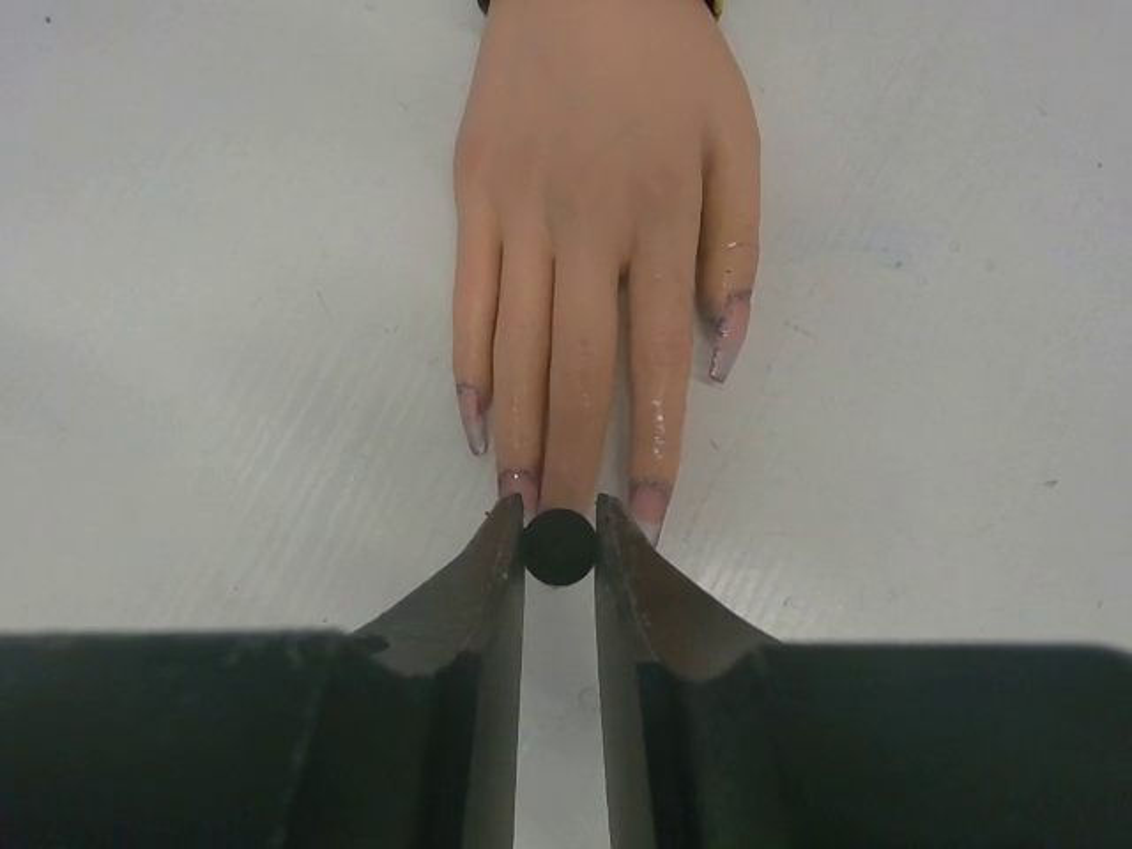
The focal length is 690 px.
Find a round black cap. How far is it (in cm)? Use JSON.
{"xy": [559, 540], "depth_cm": 13.1}
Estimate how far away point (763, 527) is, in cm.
19.7
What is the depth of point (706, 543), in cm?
19.6
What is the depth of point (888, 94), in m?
0.21
